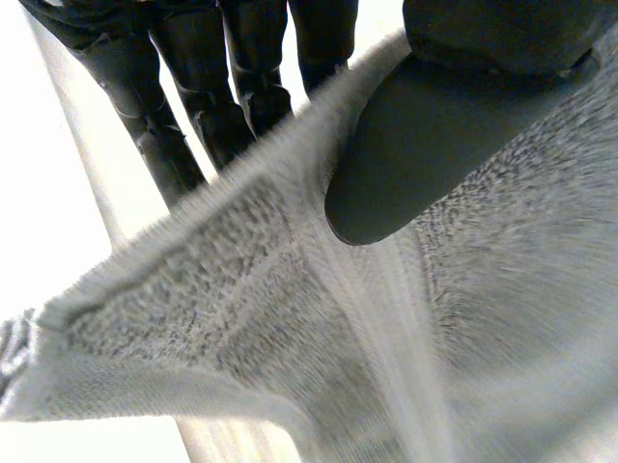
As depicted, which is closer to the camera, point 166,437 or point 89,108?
point 166,437

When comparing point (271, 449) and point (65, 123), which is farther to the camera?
point (65, 123)

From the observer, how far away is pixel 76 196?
0.629m

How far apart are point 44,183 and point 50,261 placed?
135 mm

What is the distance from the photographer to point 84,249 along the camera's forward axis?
2.018ft

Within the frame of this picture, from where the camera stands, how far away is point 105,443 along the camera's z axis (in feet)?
1.650

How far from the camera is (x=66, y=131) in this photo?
2.136 feet

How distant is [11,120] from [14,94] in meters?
0.050

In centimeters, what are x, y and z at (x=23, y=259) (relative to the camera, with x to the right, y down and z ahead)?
(-46.1, 4.1, 60.5)

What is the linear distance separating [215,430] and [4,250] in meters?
0.448

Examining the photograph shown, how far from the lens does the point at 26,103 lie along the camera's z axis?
2.159ft

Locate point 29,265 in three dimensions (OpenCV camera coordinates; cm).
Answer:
(-45.2, 5.0, 60.5)

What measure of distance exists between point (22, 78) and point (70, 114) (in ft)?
0.375

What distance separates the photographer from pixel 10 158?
2.087ft

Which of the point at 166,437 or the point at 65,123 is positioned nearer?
the point at 166,437

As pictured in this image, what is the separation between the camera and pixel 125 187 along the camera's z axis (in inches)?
24.65

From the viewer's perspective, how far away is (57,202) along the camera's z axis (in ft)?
2.057
